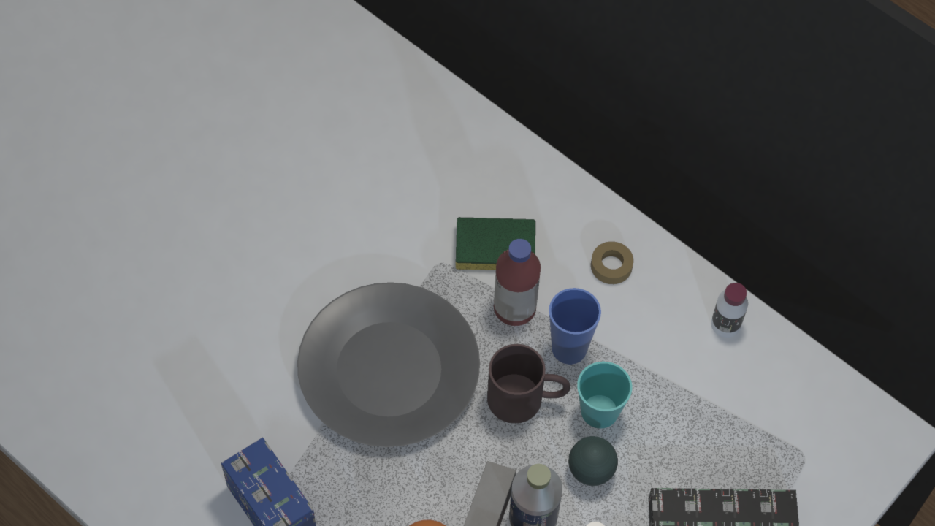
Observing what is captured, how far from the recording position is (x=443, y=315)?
248.9 cm

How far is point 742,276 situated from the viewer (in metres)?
2.858

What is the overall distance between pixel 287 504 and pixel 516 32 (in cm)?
93.3

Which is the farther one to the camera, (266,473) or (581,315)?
(581,315)

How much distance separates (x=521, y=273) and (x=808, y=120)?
0.454 metres

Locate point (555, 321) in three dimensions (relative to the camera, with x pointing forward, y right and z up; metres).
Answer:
(2.443, 0.122, -0.081)

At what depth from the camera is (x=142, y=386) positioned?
2.447 metres

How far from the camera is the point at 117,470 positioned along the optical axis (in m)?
2.386

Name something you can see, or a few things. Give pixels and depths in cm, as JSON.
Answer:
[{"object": "plate", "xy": [388, 364], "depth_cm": 246.4}, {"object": "sponge", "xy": [489, 239], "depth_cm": 254.0}]

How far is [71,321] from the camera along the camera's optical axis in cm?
249.5

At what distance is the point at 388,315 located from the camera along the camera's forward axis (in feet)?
8.197

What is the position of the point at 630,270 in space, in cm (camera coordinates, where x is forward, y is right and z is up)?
(252.9, 23.4, -1.1)

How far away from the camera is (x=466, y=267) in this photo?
2.536 metres

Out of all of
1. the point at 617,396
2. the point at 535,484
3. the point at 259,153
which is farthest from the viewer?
the point at 259,153

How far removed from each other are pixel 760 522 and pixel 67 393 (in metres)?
0.964

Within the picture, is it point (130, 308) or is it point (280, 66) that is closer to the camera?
point (130, 308)

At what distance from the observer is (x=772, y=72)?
2.417m

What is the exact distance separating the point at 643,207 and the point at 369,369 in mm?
683
